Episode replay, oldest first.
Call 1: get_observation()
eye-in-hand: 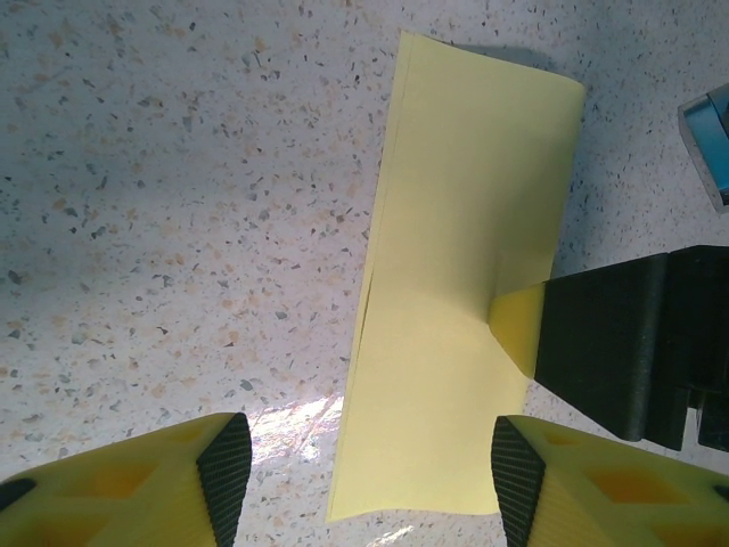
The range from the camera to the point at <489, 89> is 0.195 m.
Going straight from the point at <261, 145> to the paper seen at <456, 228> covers 0.093 m.
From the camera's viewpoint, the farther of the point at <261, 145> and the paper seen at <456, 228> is the paper seen at <456, 228>.
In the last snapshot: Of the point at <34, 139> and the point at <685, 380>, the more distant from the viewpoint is the point at <685, 380>.
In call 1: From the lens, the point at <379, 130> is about 0.167 m away.
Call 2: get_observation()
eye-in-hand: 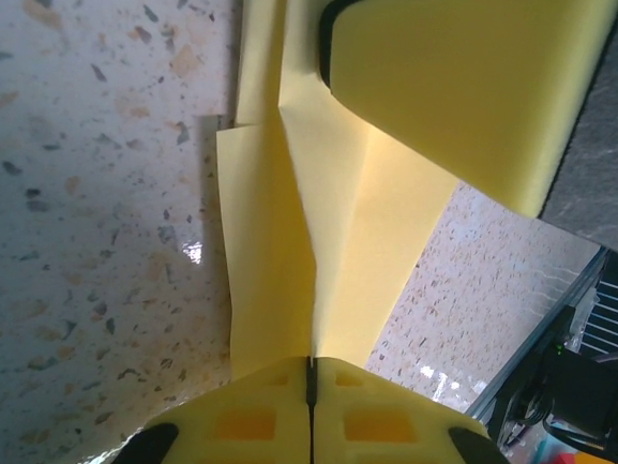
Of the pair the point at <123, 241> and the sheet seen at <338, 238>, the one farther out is the sheet seen at <338, 238>.
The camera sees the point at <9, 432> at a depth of 0.064 m.
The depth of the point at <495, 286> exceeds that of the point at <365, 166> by 0.129 m.
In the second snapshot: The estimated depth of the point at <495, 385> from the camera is 0.323 m.
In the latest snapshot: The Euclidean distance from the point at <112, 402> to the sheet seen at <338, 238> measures 0.062 m.
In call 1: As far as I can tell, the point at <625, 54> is 0.250 m from the camera.
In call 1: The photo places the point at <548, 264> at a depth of 0.234 m.
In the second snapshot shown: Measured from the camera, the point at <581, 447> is 0.367 m away.
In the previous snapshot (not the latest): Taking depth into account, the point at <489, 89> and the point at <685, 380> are 0.136 m apart.
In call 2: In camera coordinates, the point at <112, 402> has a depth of 0.077 m.
